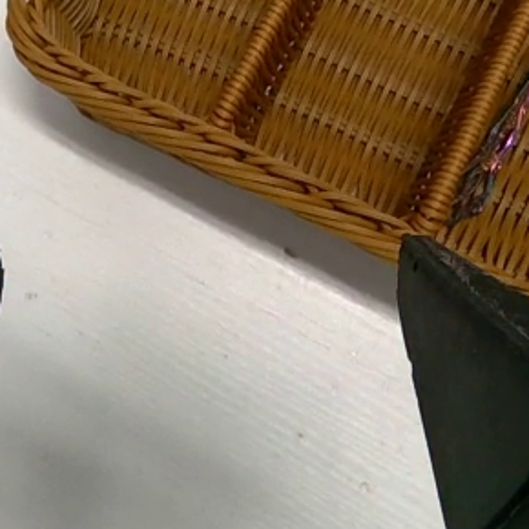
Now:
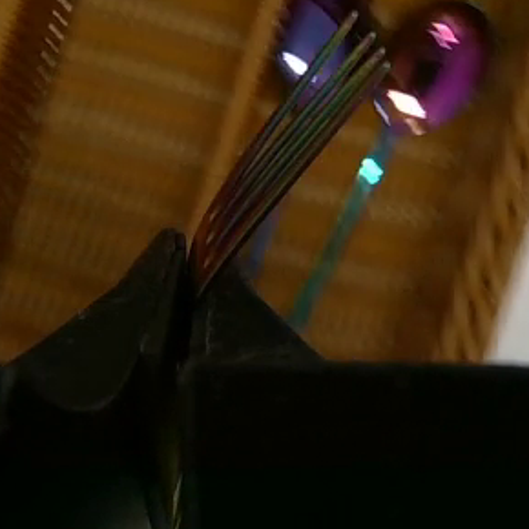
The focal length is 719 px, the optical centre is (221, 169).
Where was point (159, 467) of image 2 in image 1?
on the gripper
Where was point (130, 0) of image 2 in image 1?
out of view
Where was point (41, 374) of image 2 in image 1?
on the gripper
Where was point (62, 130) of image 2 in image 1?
out of view
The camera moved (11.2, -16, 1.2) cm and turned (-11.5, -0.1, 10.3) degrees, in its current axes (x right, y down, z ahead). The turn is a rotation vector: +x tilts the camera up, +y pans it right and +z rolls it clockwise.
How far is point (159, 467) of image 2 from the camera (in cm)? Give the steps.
Same point in image 1: it moves with the camera, so can't triangulate
Depth by eye ≈ 9.4 cm
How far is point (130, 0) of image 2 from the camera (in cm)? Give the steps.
Same point in image 1: out of view, so can't triangulate
Depth by eye ≈ 29.6 cm
